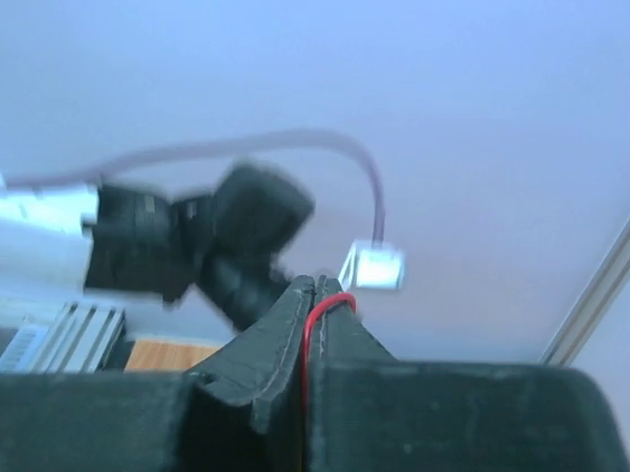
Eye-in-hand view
- pixel (x=613, y=348) or pixel (x=64, y=96) nearer to camera
[a] pixel (x=64, y=96)
[b] pixel (x=613, y=348)
- [a] pixel (x=64, y=96)
- Find which of pixel (x=291, y=59) and pixel (x=472, y=378) lies farther from the camera.
[a] pixel (x=291, y=59)
[b] pixel (x=472, y=378)
- [a] pixel (x=291, y=59)
- I want to know how far pixel (x=462, y=157) is from the camera.
[a] 27.5 centimeters
[b] 60.4 centimeters
[c] 12.5 centimeters
[d] 5.7 centimeters
- [b] 60.4 centimeters
- From the viewpoint of this shot, is pixel (x=605, y=92) under 31 centimeters away?
[a] Yes
[b] No
- [b] No
- Check: pixel (x=106, y=131) nearer than 40 centimeters to camera?
[a] No
[b] Yes
- [a] No
